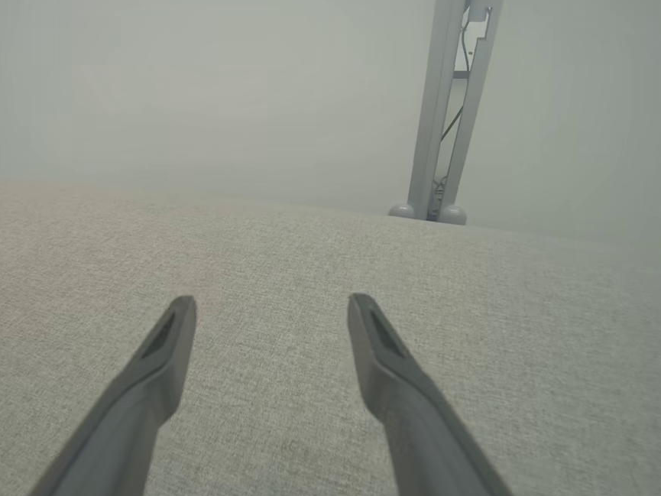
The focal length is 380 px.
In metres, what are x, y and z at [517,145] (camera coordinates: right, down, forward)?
(0.249, -0.137, 0.565)

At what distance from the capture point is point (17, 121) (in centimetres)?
69.5

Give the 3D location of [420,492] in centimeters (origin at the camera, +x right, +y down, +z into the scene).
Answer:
(1.5, 4.1, 6.3)

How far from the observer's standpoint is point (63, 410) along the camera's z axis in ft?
0.517

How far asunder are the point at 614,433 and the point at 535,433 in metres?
0.034

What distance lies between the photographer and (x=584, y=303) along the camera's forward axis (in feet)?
0.813

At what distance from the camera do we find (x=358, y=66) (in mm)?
539

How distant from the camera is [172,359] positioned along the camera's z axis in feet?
0.249

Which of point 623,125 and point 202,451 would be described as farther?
point 623,125

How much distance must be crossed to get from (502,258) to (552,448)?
0.150 metres

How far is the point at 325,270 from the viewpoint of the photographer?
26.1 cm

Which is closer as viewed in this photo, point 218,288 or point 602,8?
point 218,288

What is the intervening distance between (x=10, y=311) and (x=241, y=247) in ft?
0.534

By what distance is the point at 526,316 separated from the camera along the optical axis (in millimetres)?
233

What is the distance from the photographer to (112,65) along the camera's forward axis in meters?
0.599

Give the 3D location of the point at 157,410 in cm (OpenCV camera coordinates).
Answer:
(-3.5, 3.3, 7.0)

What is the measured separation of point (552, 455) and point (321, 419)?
3.65 inches

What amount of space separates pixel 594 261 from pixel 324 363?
21.7 cm

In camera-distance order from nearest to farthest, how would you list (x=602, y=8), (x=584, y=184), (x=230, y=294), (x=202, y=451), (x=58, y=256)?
1. (x=202, y=451)
2. (x=230, y=294)
3. (x=58, y=256)
4. (x=602, y=8)
5. (x=584, y=184)

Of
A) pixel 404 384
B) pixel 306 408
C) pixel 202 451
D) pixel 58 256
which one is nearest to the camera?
pixel 404 384

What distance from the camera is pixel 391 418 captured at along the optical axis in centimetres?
7.9

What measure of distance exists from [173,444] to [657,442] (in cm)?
20.3

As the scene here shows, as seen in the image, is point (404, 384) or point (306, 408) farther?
point (306, 408)
